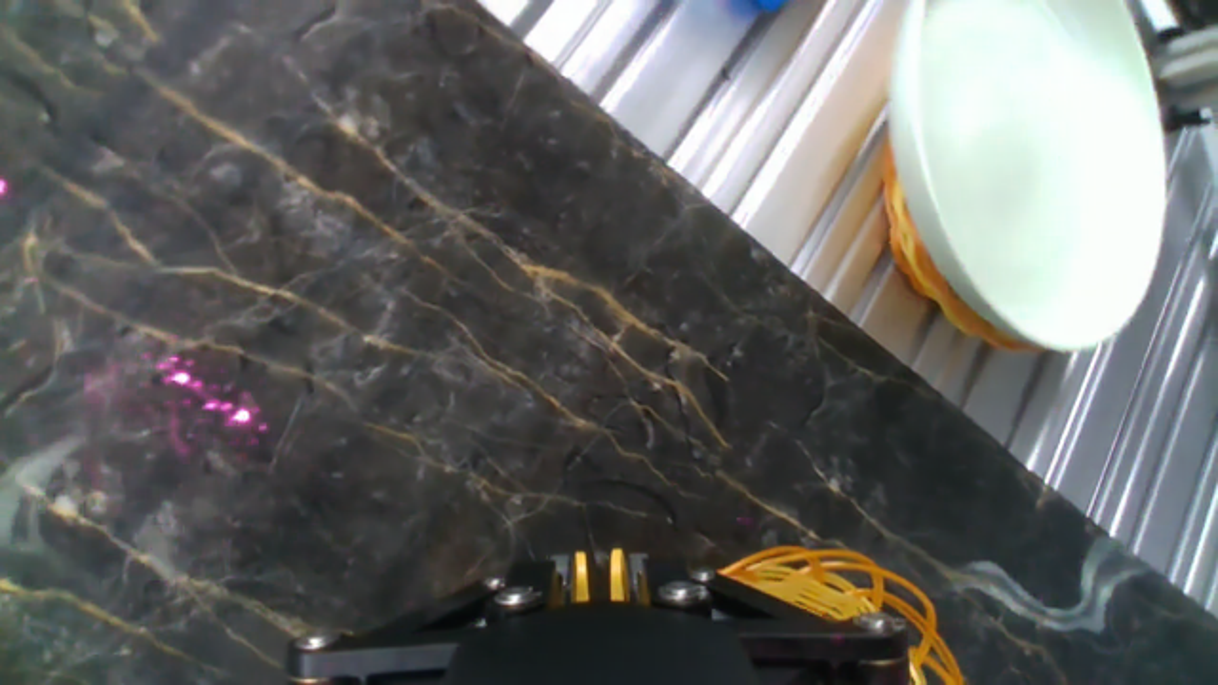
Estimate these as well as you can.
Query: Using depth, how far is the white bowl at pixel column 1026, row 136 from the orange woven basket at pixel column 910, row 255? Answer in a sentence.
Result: Between the white bowl at pixel column 1026, row 136 and the orange woven basket at pixel column 910, row 255, the distance is 9.3 cm.
